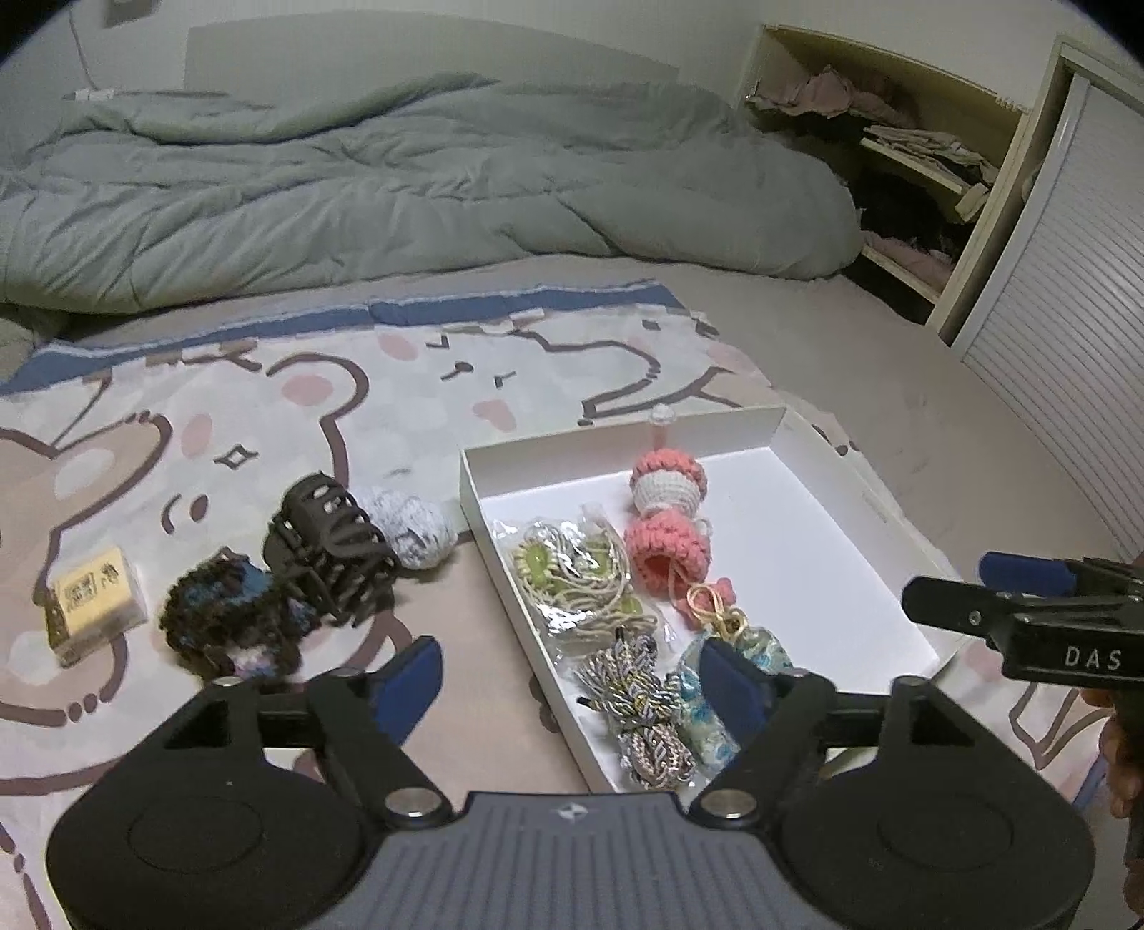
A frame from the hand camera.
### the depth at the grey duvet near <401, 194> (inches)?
Approx. 23.5 inches

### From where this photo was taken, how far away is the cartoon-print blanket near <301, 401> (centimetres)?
Approx. 40.0 centimetres

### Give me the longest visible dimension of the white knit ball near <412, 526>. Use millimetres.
Approx. 56 millimetres

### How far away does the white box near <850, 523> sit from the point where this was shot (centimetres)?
Approx. 42.7 centimetres

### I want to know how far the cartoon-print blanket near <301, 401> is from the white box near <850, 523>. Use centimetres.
Approx. 48.4 centimetres

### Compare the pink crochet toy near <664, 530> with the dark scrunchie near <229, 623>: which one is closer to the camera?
The dark scrunchie

